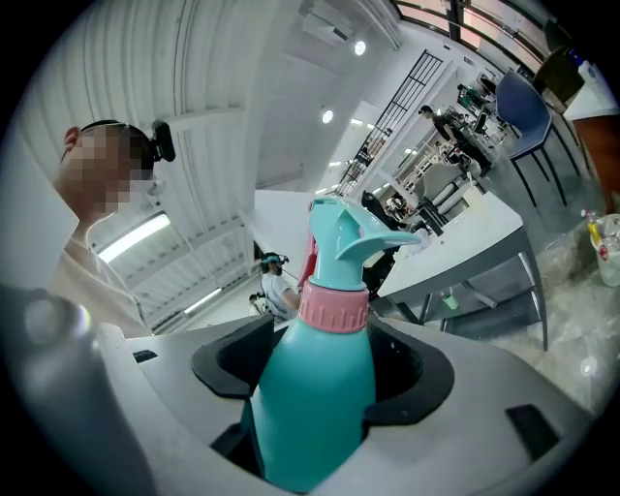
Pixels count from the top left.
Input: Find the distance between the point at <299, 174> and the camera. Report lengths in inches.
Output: Approx. 287.6 inches.
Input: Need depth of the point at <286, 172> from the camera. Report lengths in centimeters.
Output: Approx. 651.9 centimeters.
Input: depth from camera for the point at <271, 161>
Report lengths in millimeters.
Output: Approx. 5386 millimeters.
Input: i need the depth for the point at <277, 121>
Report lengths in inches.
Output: Approx. 159.1 inches.
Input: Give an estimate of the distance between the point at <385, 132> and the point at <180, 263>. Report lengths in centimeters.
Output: Approx. 760.7 centimeters.
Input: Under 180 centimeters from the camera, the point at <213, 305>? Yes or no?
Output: No.
